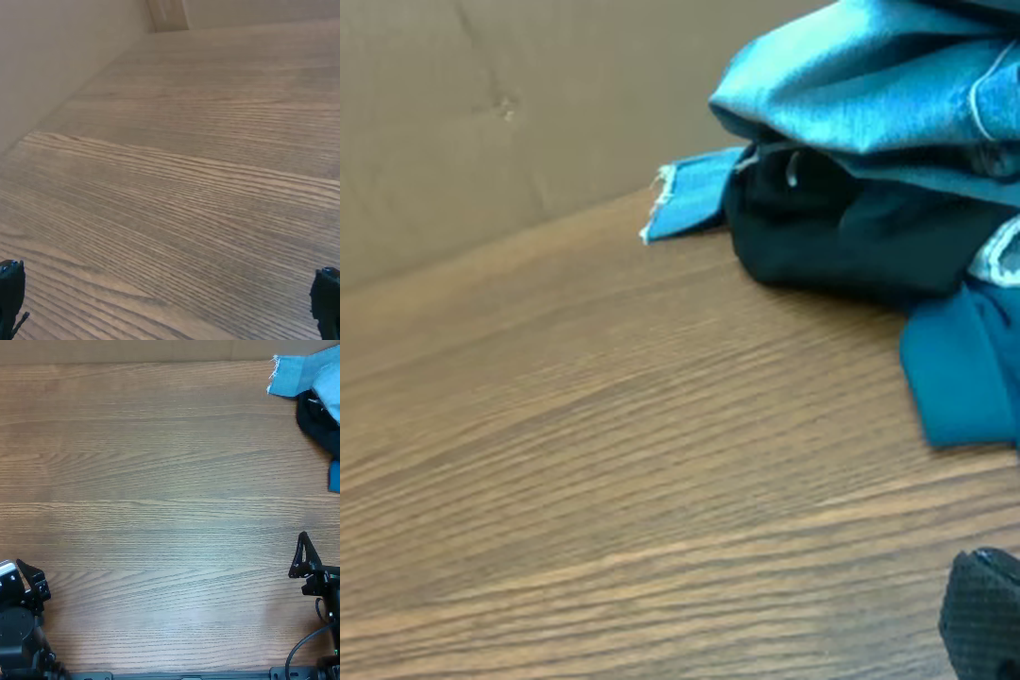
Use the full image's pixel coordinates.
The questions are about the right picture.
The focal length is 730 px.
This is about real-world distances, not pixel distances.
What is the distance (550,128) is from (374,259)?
0.674ft

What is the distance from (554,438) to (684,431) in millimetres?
75

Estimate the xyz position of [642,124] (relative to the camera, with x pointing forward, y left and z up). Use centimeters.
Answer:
(59.8, 3.3, 18.0)

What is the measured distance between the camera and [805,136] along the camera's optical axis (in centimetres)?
36.4

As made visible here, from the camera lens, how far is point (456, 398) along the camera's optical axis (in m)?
0.451

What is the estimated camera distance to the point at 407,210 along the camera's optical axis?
616mm

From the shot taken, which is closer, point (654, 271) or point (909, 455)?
point (909, 455)

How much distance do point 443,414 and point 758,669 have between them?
0.262 meters

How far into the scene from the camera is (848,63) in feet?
1.142

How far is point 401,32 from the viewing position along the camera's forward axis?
53.5 cm

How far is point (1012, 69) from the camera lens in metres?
0.296

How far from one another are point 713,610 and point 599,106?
431 millimetres

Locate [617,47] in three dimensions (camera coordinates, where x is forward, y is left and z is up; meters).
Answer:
(0.562, 0.050, 0.231)

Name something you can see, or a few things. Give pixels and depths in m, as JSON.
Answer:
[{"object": "denim", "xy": [1018, 69], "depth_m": 0.297}, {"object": "black garment", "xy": [860, 226], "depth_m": 0.363}]

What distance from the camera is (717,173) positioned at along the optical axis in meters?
0.562

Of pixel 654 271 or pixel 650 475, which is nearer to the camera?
pixel 650 475

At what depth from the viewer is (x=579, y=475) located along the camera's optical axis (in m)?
0.363

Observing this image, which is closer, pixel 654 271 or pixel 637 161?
pixel 654 271
